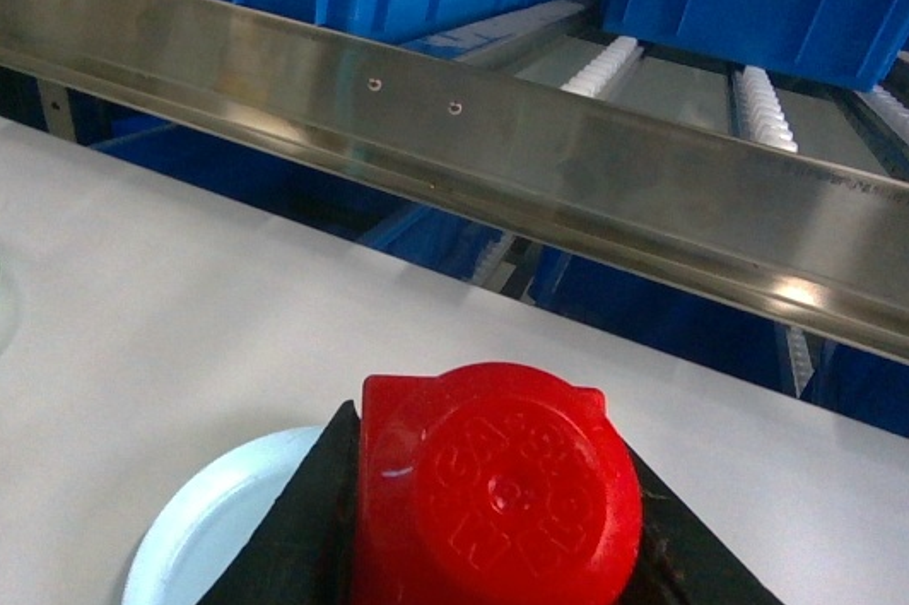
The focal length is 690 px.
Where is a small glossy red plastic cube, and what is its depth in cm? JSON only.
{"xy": [499, 499], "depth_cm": 6.7}
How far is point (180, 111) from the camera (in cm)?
54.1
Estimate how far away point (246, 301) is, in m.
0.50
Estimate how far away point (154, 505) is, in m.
0.37
